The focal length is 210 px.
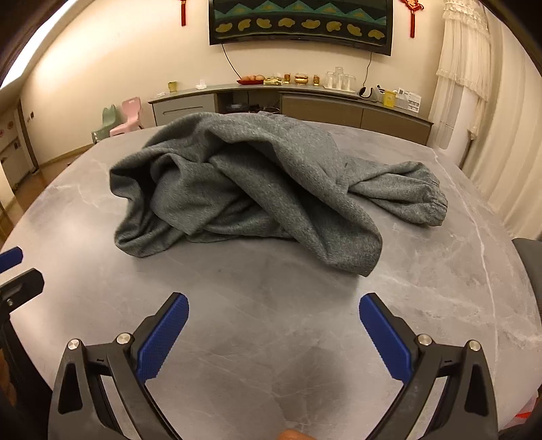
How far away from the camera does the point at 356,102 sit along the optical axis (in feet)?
3.722

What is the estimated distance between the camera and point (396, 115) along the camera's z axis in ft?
3.666

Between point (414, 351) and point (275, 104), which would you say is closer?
point (414, 351)

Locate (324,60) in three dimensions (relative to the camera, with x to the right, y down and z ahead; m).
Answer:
(0.403, -1.307, 1.173)

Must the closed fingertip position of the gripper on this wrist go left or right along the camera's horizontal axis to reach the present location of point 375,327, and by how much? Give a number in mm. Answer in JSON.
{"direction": "right", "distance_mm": 50}

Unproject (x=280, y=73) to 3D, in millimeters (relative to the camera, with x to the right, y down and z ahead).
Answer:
(74, -1230, 1304)

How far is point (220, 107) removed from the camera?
1.316m

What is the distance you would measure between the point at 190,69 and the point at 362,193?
6.165 feet

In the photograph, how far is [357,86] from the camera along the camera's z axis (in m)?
1.276

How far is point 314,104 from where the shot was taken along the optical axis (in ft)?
3.892

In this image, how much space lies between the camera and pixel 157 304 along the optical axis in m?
0.160

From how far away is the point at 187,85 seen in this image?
4.636 ft

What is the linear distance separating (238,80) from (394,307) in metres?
1.814

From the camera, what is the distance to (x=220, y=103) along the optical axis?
1.293m

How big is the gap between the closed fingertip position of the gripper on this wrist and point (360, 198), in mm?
198

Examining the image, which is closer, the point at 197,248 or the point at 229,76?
the point at 197,248

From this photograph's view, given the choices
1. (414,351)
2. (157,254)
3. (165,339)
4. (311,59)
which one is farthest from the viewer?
(311,59)

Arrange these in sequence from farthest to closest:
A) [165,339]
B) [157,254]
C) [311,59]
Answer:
[311,59], [157,254], [165,339]

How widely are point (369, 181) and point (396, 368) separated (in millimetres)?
257

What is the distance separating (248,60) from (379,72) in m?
1.050

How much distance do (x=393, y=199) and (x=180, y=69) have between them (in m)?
1.978

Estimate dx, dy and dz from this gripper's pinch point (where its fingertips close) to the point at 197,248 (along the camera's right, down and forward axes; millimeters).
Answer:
(-76, -18, 75)

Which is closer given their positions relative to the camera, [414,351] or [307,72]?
[414,351]

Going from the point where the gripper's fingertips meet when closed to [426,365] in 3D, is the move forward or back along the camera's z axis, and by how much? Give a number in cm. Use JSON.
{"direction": "back", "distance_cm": 8.5}

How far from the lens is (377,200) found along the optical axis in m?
0.253

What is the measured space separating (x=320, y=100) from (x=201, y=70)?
1.050 meters

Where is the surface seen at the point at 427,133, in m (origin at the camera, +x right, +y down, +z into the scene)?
(1.182, -0.737, 1.137)
